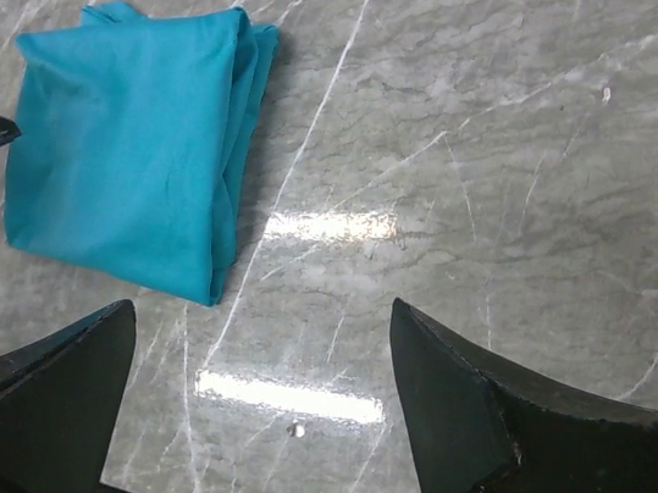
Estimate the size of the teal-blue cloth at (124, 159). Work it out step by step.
True size ≈ 18.8 cm
Edges: (102, 270), (152, 18)
Size in pixels = √((152 − 102)² + (270 − 18)²) = 257 px
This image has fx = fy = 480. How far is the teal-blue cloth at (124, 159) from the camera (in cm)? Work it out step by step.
Depth = focal length × true size / size in pixels = 480 × 18.8 / 257 = 35.1 cm
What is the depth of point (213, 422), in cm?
33.9
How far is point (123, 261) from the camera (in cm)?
34.8
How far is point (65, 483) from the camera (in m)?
0.10
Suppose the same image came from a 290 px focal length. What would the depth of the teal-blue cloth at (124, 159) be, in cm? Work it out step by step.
Depth = focal length × true size / size in pixels = 290 × 18.8 / 257 = 21.2 cm
